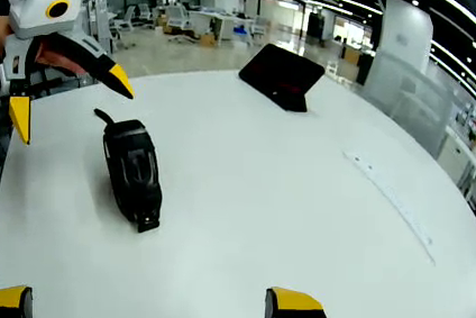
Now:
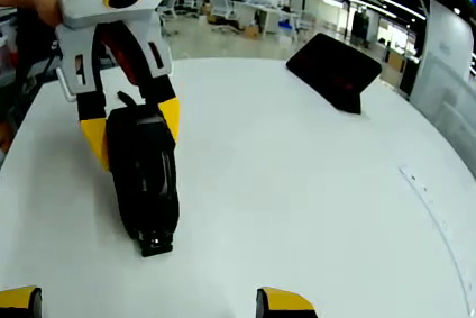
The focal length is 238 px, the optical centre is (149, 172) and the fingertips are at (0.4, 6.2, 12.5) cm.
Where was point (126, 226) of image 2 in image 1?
[124, 213]
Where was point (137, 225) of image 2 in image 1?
[134, 210]
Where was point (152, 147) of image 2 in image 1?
[139, 150]
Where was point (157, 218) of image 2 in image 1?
[149, 203]
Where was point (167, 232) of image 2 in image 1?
[154, 211]
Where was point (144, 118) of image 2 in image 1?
[129, 131]
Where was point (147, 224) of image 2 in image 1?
[142, 208]
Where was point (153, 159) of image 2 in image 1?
[141, 158]
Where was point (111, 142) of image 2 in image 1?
[110, 148]
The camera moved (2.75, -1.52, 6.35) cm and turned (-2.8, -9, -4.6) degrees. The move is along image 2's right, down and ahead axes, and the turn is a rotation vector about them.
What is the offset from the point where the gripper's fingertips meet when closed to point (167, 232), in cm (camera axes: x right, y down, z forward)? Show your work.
Same point in image 1: (154, 211)
Lens distortion: small
Corrected for the turn = (154, 211) rotated by (2.8, 9, 4.6) degrees = (189, 201)
Shift in y = 201 - 232 = -31 px
Pixels from centre = 201 - 172 = 29 px
Depth = (focal length · move down - pixels from centre · move ahead) / shift = (238 · (-1.52) - 29 · 6.35) / (-31) = (-361.76 - 184.15) / (-31) = -545.91 / (-31) = 17.6 cm
Right of the camera = (x - centre x) · depth / focal length = (167 - 149) · 17.6 / 238 = 1.3 cm
Down from the camera = (y - centre y) · depth / focal length = (232 - 172) · 17.6 / 238 = 4.4 cm
From the fingertips = (right, down, depth) - fingertips = (1.3, 4.4, 17.6) - (0.4, 6.2, 12.5) = (0.9, -1.8, 5.1) cm
Between the fingers? no
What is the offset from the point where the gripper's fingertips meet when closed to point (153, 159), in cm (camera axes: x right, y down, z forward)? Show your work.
Same point in image 1: (141, 158)
Lens distortion: small
Corrected for the turn = (141, 158) rotated by (2.8, 9, 4.6) degrees = (180, 147)
Shift in x = 180 - 153 = 27 px
Pixels from centre = 180 - 149 = 31 px
Depth = (focal length · move right - pixels from centre · move ahead) / shift = (238 · 2.75 - 31 · 6.35) / 27 = (654.5 - 196.85) / 27 = 457.65 / 27 = 16.9 cm
Right of the camera = (x - centre x) · depth / focal length = (153 - 149) · 16.9 / 238 = 0.3 cm
Down from the camera = (y - centre y) · depth / focal length = (159 - 172) · 16.9 / 238 = -0.9 cm
From the fingertips = (right, down, depth) - fingertips = (0.3, -0.9, 16.9) - (0.4, 6.2, 12.5) = (-0.1, -7.1, 4.4) cm
Between the fingers? no
